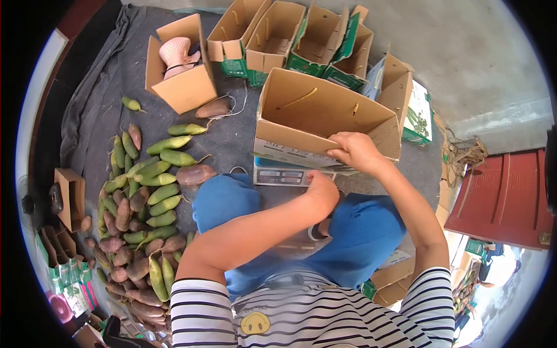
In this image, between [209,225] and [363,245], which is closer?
[209,225]

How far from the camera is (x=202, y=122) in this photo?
723mm

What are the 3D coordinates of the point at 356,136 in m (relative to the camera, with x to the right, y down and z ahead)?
(0.132, -0.066, 0.323)

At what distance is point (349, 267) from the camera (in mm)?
384

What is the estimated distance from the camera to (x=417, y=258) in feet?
0.838

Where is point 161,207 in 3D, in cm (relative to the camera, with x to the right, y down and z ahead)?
(-56.1, 16.6, 63.1)

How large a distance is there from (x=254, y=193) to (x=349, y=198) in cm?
39.1

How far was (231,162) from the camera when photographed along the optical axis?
0.719m

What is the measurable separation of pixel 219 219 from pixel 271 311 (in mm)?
172

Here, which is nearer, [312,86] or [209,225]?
[209,225]

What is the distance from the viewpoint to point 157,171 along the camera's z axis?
2.039 ft

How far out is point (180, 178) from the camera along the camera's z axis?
632 mm

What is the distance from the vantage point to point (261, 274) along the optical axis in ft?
1.193

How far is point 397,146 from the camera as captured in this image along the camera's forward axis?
1.334 ft

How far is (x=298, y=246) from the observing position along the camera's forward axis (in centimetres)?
73.7

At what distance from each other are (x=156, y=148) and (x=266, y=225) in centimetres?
68.0

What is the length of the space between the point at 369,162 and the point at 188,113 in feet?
2.538

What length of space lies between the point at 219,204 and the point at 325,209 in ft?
0.577

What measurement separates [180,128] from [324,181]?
648 mm

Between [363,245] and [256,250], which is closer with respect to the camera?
[256,250]

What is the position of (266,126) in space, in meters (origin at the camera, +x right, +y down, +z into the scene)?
(-0.042, -0.083, 0.336)
